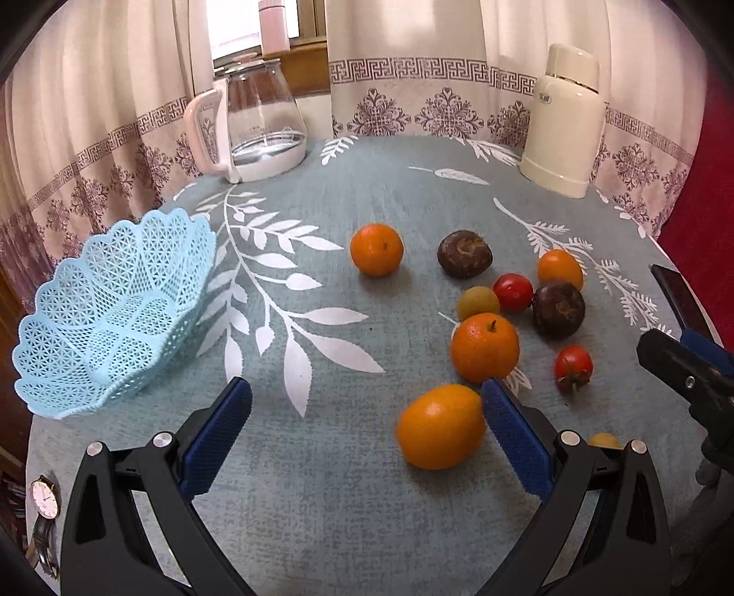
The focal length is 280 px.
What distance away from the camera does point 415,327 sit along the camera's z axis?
7.17 inches

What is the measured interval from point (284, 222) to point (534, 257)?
9.86 inches

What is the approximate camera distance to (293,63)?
0.439 metres

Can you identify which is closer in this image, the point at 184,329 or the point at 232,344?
the point at 184,329

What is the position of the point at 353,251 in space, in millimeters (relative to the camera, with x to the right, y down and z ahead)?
(-8, -36, 205)

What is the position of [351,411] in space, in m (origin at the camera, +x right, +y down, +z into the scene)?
(-0.007, 0.059, 0.144)

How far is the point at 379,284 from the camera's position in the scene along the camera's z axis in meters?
0.211

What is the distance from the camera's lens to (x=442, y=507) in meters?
0.102

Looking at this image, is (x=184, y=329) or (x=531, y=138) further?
(x=531, y=138)

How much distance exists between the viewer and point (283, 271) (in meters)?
0.227

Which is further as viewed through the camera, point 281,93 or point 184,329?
point 281,93

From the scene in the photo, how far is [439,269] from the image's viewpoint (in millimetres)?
220

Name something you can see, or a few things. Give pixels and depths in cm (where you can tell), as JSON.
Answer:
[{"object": "empty light-blue basket", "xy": [115, 312]}, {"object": "wristwatch", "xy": [42, 505]}, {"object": "cream flask", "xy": [564, 123], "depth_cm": 26.6}, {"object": "glass kettle", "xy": [257, 123]}]

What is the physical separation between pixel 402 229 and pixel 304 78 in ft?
1.625

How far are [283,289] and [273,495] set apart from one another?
14.8cm

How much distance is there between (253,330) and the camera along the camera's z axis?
0.185m

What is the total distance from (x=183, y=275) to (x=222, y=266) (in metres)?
0.039

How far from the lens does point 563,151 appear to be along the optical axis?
0.297 metres
